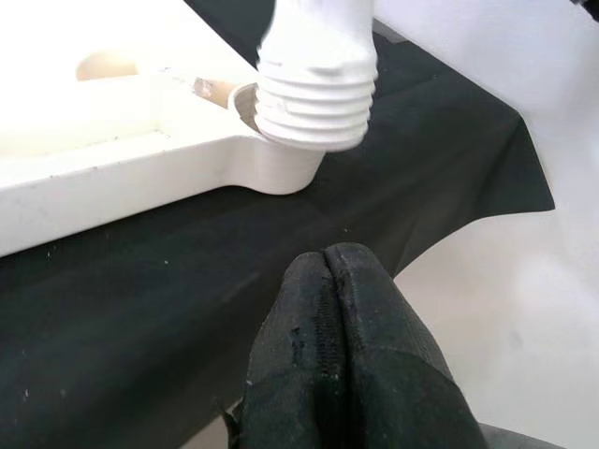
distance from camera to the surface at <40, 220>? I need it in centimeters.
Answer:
About 16.6 centimeters.
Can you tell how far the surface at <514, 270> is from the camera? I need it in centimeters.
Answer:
About 46.1 centimeters.
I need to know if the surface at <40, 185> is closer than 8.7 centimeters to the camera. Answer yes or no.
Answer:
no
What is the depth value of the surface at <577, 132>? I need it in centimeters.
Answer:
Depth: 35.6 centimeters.
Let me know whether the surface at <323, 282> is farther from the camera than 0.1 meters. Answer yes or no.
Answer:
no
